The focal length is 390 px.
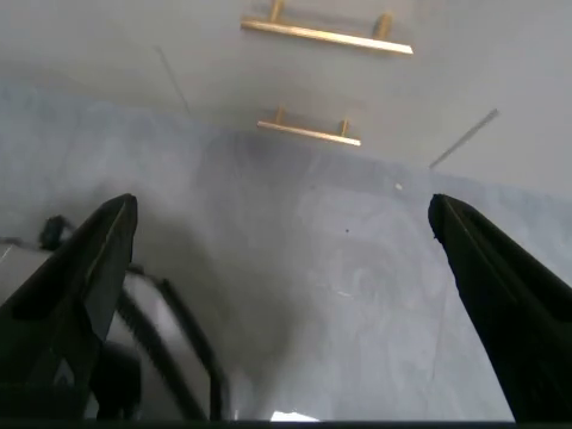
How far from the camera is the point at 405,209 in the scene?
74.1 centimetres

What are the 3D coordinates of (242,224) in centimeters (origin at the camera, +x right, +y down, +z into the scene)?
(-8.6, 2.0, 74.1)

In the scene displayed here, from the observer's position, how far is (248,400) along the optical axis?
670mm

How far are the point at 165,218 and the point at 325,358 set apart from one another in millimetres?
394

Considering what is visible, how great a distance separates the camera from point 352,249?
0.727 meters

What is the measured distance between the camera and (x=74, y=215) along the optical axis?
751 millimetres

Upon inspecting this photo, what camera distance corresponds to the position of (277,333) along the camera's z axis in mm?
699

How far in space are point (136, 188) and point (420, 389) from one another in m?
0.631

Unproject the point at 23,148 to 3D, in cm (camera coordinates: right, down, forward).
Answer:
(-55.3, -13.9, 77.0)

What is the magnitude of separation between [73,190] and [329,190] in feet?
1.687

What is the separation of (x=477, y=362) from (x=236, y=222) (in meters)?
0.478

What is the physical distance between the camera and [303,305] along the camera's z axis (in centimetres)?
70.5

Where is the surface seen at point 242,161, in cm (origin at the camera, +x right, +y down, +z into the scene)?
(-8.9, -10.5, 76.5)

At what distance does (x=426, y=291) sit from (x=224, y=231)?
380 mm

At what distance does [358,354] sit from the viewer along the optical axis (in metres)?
0.679

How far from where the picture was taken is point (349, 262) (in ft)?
2.368

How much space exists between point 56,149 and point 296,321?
59.6cm

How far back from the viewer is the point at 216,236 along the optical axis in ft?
2.419
